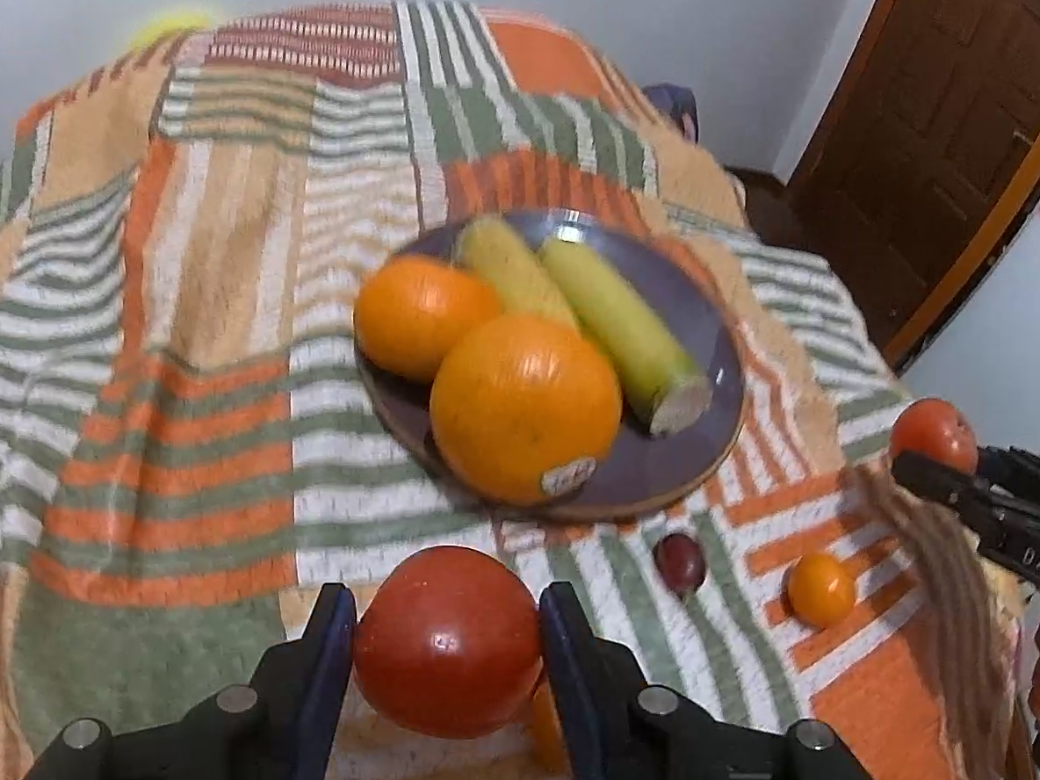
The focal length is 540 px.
**Question:** In a nearest-first ordering of the red tomato at (446, 653) and the small orange at (416, 304) by distance from the camera, would placing the small orange at (416, 304) first be wrong or correct?
A) wrong
B) correct
**Answer:** A)

**Question:** Moving at the same steady speed straight from the camera, which could the gripper reach first, the small orange at (416, 304) or the red tomato at (446, 653)?
A) the small orange
B) the red tomato
**Answer:** B)

